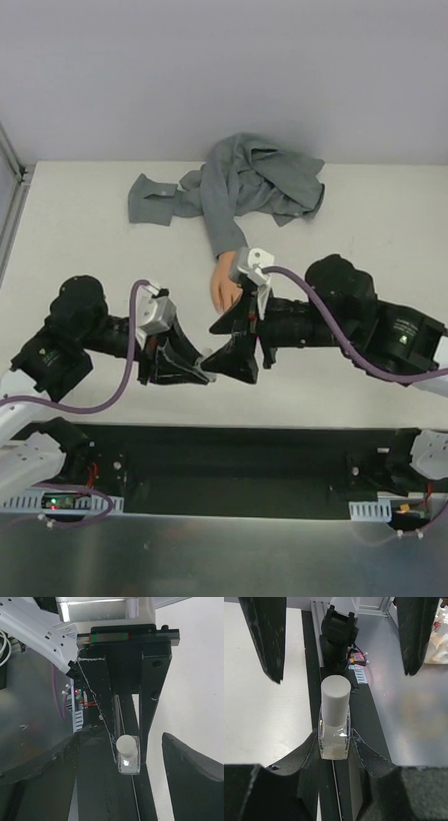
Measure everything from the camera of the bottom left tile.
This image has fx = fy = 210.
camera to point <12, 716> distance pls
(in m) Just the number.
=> 0.615
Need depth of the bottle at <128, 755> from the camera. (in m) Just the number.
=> 0.160
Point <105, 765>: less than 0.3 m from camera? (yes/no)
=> no
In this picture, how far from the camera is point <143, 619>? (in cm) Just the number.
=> 15.1
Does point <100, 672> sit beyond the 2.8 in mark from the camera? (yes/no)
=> yes
